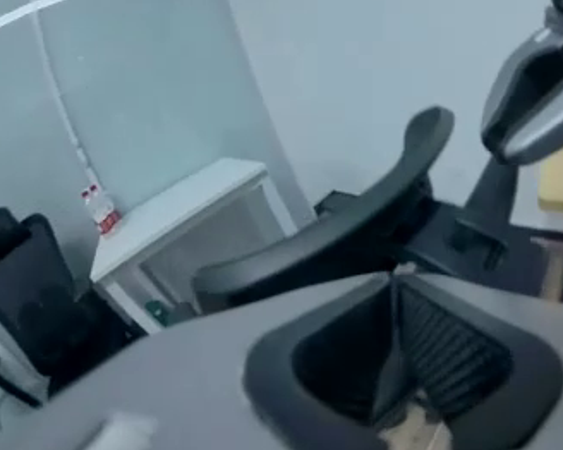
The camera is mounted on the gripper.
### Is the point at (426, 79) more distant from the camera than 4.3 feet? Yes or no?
No

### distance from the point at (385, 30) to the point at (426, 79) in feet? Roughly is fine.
1 foot

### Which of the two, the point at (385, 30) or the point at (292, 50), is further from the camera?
The point at (292, 50)

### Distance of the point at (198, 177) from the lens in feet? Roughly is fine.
5 feet

